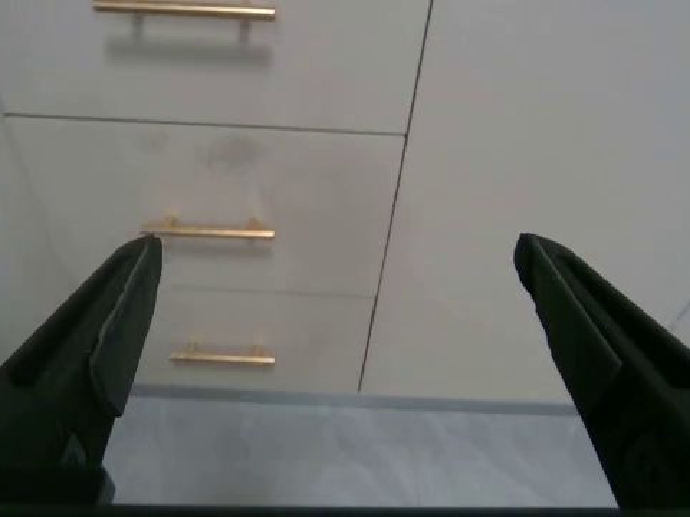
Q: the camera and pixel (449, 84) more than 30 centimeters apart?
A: yes
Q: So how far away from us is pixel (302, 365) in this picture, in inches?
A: 29.9 inches
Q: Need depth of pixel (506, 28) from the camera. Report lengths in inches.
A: 16.6 inches
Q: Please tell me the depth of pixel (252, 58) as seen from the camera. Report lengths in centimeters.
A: 42.4 centimeters
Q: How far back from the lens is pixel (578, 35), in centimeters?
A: 43.2 centimeters
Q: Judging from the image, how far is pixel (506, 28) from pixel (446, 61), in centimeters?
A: 5.6 centimeters
